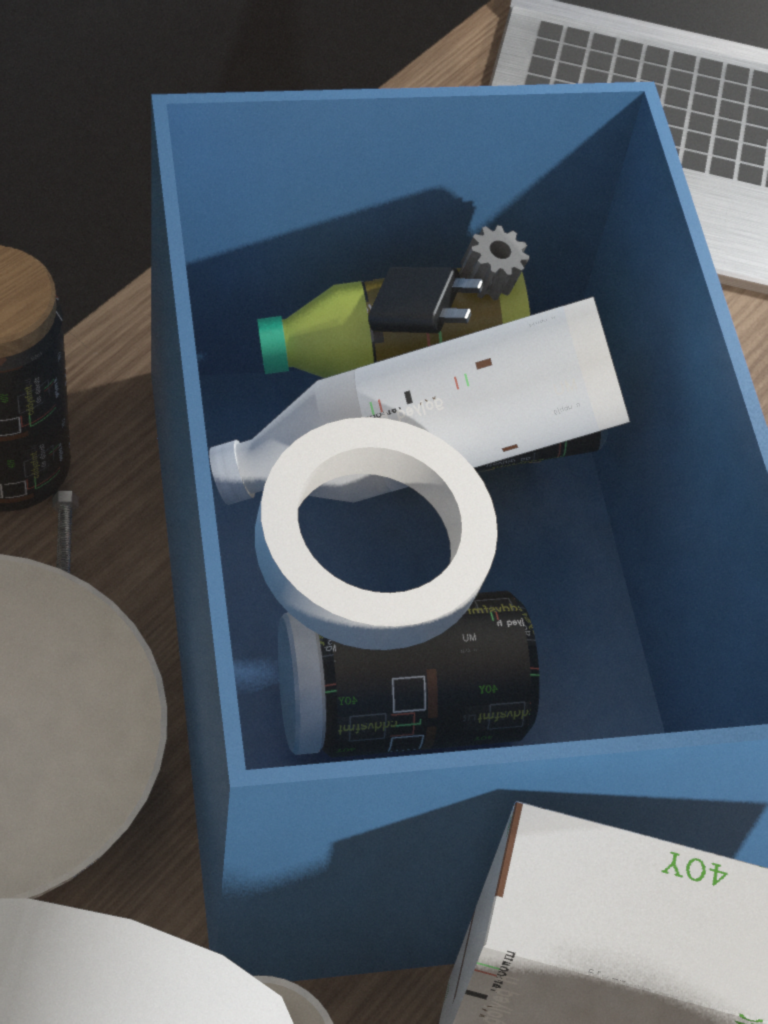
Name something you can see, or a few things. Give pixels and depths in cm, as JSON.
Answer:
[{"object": "gear", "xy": [494, 261], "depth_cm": 96.2}, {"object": "bottle", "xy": [453, 400], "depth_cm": 88.0}]

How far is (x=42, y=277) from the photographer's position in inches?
36.89

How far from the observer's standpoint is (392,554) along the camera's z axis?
3.413 ft

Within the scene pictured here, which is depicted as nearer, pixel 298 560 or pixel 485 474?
pixel 298 560

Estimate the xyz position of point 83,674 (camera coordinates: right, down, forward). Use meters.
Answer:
(-0.155, 0.084, 0.958)

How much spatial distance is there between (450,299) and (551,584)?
17.9 centimetres

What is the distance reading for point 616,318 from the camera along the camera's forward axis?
1031mm

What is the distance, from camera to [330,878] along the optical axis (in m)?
0.799

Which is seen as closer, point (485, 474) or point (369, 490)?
point (369, 490)

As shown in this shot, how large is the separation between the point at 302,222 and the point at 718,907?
1.485 feet

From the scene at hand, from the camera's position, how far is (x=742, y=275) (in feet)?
3.865

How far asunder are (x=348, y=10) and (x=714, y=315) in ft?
2.779

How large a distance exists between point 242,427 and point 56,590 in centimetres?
17.7

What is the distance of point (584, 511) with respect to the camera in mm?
1071

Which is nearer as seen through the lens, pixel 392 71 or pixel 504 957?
pixel 504 957

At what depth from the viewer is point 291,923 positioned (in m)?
0.835

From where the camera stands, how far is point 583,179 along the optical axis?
3.303 ft

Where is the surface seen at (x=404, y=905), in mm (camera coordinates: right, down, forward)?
(9, 178, 838)
